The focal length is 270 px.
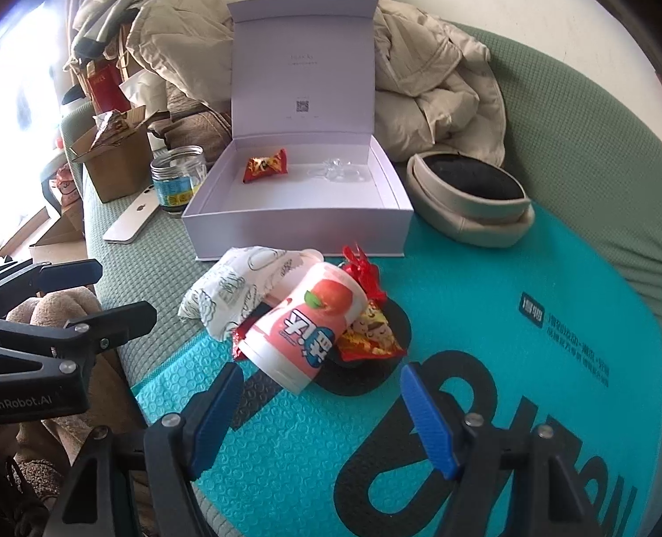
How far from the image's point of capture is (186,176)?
0.294 metres

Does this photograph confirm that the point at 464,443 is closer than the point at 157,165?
Yes

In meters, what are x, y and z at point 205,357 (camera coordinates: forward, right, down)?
(0.192, -0.102, 0.071)

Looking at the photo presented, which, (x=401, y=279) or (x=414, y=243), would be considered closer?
(x=401, y=279)

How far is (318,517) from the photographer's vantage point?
0.118 meters

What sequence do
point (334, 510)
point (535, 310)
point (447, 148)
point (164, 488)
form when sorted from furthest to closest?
point (447, 148) > point (535, 310) > point (334, 510) > point (164, 488)

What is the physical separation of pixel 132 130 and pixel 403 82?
0.453 m

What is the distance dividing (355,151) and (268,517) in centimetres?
46.4

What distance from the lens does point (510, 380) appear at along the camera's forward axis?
0.617 feet

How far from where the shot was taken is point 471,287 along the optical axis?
259 millimetres

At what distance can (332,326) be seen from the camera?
166 mm

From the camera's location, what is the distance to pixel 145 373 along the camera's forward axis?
0.184 meters

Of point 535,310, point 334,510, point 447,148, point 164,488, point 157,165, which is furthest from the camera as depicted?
point 447,148

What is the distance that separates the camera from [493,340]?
21.6cm

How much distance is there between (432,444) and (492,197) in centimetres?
31.1

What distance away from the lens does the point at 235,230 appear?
0.245 metres

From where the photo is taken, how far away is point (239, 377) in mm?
102

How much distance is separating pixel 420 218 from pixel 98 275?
1.146ft

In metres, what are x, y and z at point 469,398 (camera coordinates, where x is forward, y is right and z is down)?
(0.180, 0.114, 0.103)

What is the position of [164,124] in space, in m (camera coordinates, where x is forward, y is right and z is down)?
(0.419, -0.337, -0.306)

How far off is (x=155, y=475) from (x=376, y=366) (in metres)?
0.180

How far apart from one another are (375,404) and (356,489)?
0.218 ft
